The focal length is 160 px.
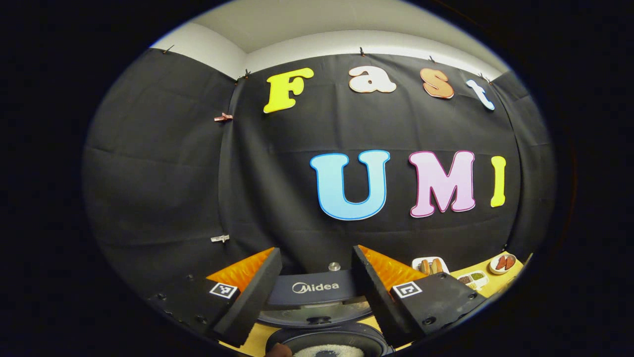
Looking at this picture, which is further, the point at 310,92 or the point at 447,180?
the point at 310,92

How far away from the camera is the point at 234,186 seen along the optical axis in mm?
738

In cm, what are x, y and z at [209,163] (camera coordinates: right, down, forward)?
(-54.2, -10.4, 66.3)

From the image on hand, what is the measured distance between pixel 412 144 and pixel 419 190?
21.6 centimetres

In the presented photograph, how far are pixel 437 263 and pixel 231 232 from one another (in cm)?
90.5

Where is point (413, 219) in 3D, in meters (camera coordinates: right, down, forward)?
(0.384, 0.172, 0.527)

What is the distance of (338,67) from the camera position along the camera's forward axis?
676mm

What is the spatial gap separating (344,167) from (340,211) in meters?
0.201

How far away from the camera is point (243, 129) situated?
0.755 meters

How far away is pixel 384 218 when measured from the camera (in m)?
0.562

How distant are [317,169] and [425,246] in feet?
1.966

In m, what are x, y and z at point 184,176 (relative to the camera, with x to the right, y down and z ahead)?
(-0.585, -0.027, 0.523)

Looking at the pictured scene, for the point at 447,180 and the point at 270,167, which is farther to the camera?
the point at 270,167

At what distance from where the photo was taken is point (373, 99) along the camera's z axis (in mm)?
616

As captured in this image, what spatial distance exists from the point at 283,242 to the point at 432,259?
2.163ft

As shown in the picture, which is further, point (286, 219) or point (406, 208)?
point (286, 219)

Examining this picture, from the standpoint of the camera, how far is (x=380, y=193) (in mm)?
578

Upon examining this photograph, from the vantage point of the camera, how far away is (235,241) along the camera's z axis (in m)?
0.688

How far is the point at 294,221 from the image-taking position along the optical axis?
64.8 centimetres

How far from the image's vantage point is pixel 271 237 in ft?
2.209

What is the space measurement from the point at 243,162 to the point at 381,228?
2.389 feet
